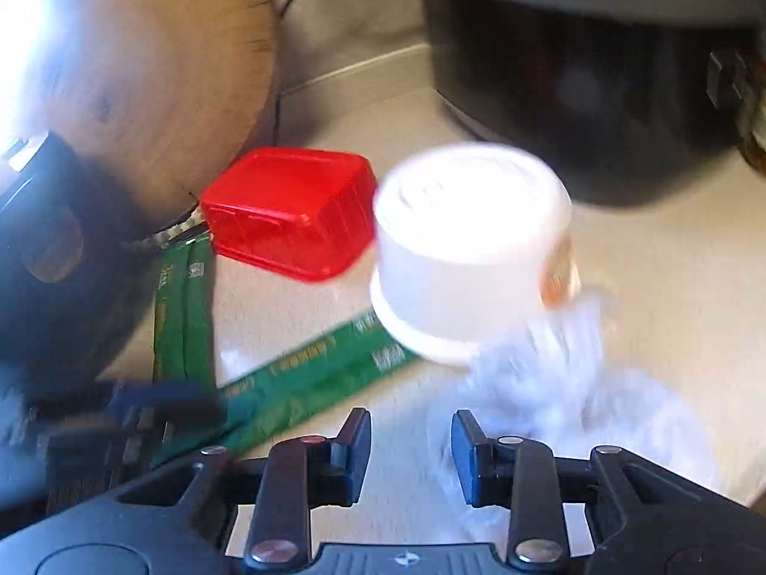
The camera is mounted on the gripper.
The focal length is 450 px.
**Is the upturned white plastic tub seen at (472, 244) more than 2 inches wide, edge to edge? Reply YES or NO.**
YES.

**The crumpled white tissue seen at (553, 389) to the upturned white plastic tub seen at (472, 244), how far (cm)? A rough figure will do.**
My estimate is 8 centimeters.

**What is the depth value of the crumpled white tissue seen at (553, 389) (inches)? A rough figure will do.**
8 inches.

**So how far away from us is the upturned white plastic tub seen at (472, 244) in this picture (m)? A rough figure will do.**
Roughly 0.22 meters.

